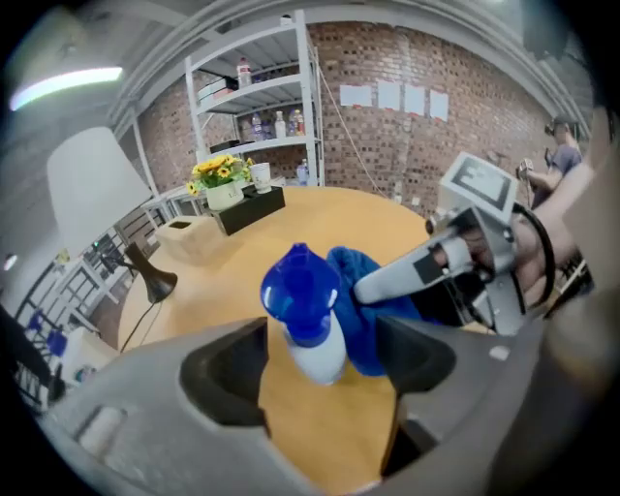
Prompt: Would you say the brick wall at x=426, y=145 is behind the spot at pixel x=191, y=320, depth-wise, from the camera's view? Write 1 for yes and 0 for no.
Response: 1

